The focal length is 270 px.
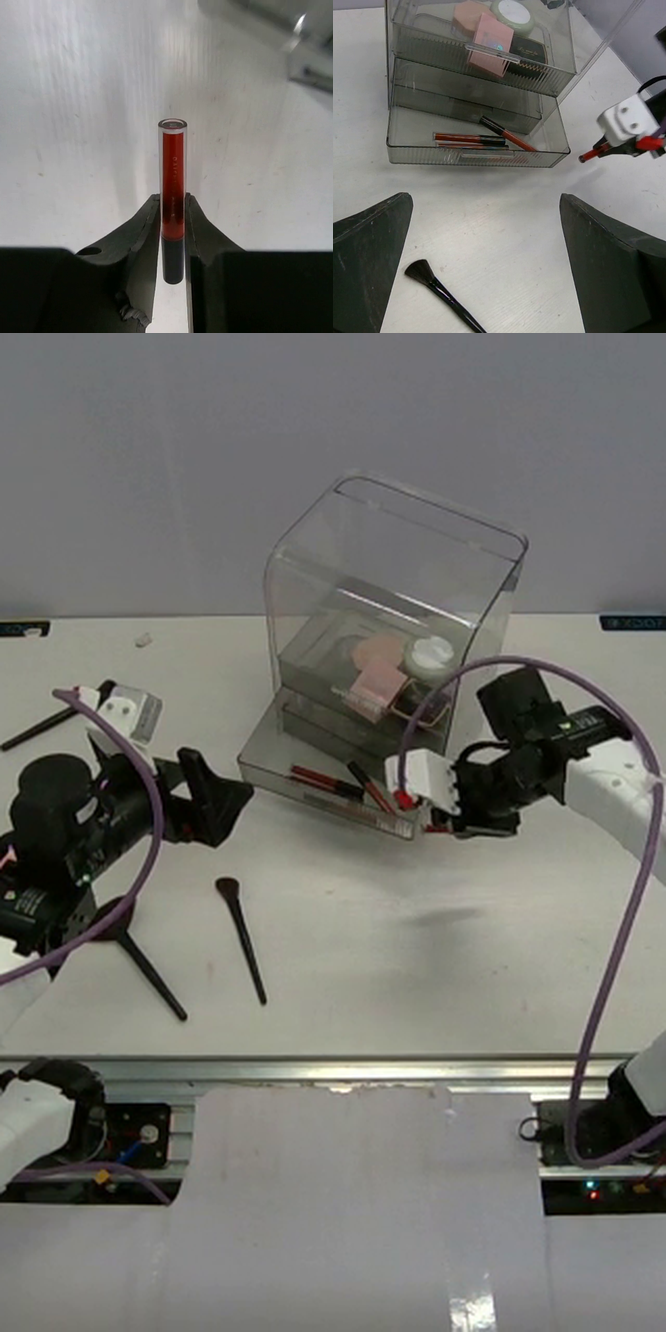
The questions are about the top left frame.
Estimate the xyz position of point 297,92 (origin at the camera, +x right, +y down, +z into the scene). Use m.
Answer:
(0.095, -0.054, 0.192)

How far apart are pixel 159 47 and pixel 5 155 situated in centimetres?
13.1

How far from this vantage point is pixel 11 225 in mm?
223

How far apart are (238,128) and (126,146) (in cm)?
8.4

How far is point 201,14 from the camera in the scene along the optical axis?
6.58 inches

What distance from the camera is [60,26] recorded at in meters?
0.166

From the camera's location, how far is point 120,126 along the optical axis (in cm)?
19.5

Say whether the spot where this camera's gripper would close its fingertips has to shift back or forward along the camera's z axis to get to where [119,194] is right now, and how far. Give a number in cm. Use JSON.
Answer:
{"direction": "forward", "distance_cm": 6.9}

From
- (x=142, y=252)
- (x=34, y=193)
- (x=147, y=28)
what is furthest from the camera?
(x=34, y=193)

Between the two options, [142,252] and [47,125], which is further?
[47,125]

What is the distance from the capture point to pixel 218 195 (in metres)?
0.226

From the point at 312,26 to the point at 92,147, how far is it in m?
0.172

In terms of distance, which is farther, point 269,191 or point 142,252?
point 269,191

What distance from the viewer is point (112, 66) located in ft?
0.581

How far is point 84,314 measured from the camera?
4.3cm

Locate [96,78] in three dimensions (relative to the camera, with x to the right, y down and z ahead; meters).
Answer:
(-0.045, -0.057, 0.180)

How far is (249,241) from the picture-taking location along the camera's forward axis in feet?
0.824

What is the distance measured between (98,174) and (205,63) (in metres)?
0.112

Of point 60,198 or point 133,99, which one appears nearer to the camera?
point 133,99

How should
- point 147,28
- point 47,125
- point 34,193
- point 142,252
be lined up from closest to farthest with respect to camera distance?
1. point 142,252
2. point 147,28
3. point 47,125
4. point 34,193

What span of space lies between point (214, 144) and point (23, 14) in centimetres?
14.5

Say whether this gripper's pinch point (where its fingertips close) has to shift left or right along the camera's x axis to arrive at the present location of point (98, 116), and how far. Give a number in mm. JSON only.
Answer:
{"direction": "left", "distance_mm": 50}

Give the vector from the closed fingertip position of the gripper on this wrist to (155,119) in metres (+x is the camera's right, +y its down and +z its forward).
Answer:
(-0.012, -0.052, 0.045)

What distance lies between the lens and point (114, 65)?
0.177 meters

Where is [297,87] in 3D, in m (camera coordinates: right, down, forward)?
(0.095, -0.057, 0.191)

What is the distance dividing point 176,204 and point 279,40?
0.130 meters

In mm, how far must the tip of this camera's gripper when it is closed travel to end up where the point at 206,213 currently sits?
92
